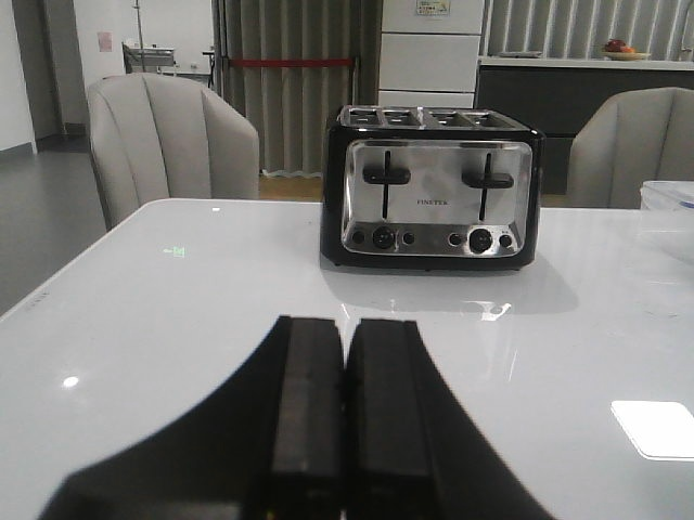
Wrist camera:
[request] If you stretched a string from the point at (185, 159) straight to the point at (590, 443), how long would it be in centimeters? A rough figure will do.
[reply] 140 cm.
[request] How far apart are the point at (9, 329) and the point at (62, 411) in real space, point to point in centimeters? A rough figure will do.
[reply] 16 cm.
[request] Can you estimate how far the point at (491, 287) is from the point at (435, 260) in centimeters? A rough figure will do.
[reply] 7 cm.
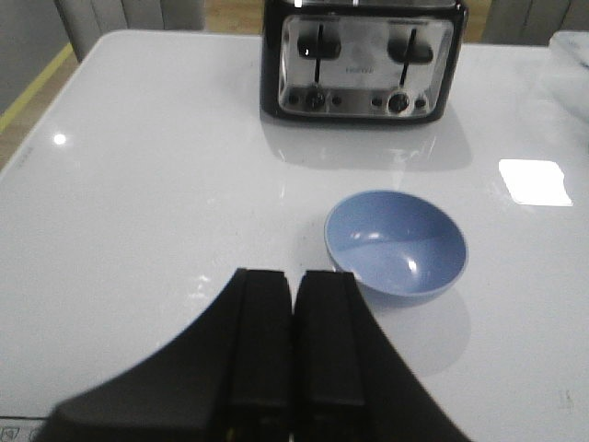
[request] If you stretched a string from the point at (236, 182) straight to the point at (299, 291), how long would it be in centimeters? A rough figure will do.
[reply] 46 cm.
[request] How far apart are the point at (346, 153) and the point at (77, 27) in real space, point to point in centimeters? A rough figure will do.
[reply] 108 cm.
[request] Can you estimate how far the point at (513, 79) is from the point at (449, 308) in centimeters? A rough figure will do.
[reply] 50 cm.
